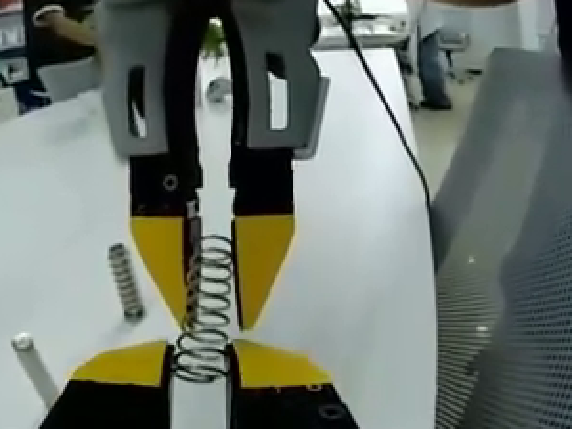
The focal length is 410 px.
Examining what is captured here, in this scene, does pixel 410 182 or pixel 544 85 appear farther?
pixel 410 182

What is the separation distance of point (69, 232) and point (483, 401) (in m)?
0.402

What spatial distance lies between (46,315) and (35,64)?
145.2cm

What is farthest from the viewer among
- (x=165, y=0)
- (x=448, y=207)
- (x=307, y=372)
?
(x=448, y=207)

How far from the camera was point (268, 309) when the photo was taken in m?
0.279

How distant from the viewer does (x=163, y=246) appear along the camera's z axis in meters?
0.139

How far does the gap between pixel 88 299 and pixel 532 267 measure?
312mm

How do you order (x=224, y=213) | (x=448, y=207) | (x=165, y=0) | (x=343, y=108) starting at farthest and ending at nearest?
(x=343, y=108) → (x=224, y=213) → (x=448, y=207) → (x=165, y=0)

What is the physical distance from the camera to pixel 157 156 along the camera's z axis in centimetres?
13.7

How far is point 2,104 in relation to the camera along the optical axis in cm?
259.8

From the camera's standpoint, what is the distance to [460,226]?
0.329 metres

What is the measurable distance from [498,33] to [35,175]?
506.5 cm

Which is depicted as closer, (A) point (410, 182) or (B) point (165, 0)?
(B) point (165, 0)

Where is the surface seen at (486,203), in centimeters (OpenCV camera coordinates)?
(16.2, -0.3, 29.7)

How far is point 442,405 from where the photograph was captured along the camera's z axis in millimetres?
220

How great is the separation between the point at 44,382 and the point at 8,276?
0.632 feet

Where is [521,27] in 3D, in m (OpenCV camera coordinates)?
(2.717, -1.884, 3.593)

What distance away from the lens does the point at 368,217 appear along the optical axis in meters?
0.386

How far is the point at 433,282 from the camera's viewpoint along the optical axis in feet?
0.959

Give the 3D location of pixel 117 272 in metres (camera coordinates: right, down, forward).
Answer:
(-0.108, 0.041, 0.248)

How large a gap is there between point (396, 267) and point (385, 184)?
15.5 centimetres

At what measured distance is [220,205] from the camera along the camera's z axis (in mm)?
429

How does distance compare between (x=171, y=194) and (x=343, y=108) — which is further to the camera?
(x=343, y=108)
